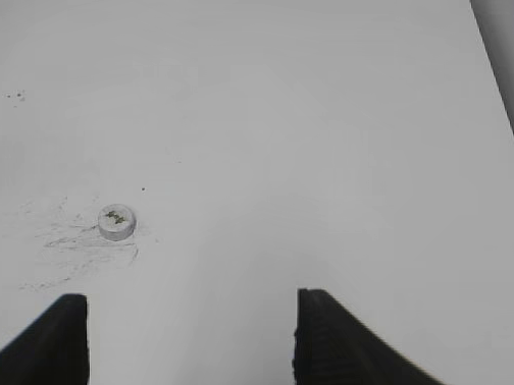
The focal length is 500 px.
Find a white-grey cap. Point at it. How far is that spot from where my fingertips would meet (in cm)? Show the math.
Where the fingertips would meet: pixel (195, 330), depth ≈ 12.1 cm
White-grey cap: pixel (117, 221), depth ≈ 40.4 cm
Ahead = object depth − fingertip depth = 40.4 − 12.1 = 28.3 cm
Right of the fingertips ≈ -6.6 cm
Down from the fingertips ≈ -2.9 cm
Straight-line distance = √(ahead² + right² + down²) = √(28.3² + (-6.6)² + (-2.9)²) = 29.2 cm
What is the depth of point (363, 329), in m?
0.10
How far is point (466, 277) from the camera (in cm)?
40.0
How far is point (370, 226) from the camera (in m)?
0.42
